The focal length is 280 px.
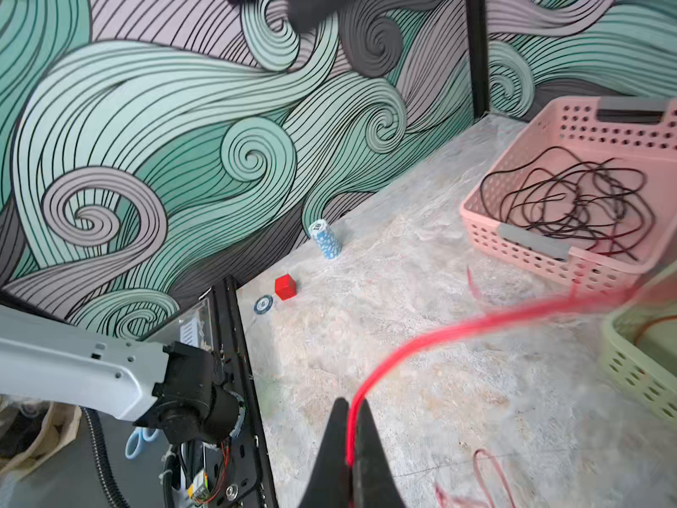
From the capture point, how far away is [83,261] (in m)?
0.541

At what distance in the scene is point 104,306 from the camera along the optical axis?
1.964 feet

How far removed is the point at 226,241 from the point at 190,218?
0.280ft

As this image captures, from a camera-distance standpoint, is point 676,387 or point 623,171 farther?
point 623,171

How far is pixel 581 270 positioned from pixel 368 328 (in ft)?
0.918

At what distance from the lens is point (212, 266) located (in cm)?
65.1

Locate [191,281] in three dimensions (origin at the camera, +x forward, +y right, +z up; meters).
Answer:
(0.649, -0.324, -0.058)

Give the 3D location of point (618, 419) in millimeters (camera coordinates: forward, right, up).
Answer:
(269, 274, -152)

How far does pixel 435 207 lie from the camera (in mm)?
547

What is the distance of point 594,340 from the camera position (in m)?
0.315

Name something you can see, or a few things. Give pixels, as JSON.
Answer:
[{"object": "red cable", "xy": [460, 327]}]

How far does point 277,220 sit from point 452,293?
40.9 centimetres

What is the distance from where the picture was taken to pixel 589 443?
0.268 meters

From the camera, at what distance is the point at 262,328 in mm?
533

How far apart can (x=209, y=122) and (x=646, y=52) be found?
0.697 metres

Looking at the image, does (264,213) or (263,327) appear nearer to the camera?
(263,327)

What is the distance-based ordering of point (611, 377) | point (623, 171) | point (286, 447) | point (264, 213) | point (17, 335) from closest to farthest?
point (17, 335)
point (611, 377)
point (286, 447)
point (623, 171)
point (264, 213)

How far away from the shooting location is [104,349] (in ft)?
0.992
